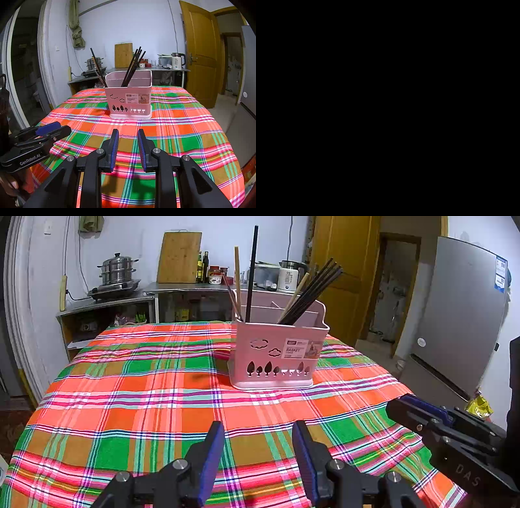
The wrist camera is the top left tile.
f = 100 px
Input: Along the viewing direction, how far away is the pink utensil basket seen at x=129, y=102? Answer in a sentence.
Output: The distance from the camera to the pink utensil basket seen at x=129, y=102 is 11.8 in.
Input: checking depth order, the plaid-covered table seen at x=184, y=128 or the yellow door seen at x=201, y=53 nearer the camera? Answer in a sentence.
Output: In the comparison between the plaid-covered table seen at x=184, y=128 and the yellow door seen at x=201, y=53, the closer to the camera is the plaid-covered table.
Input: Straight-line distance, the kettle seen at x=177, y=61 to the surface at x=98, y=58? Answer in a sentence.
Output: The straight-line distance between the kettle seen at x=177, y=61 and the surface at x=98, y=58 is 45.4 in.
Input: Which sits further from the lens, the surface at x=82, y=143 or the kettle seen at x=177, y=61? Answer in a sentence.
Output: Comparing the surface at x=82, y=143 and the kettle seen at x=177, y=61, the more distant object is the kettle seen at x=177, y=61.
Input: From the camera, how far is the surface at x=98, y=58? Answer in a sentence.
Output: From where the picture was taken, the surface at x=98, y=58 is about 53.0 in away.
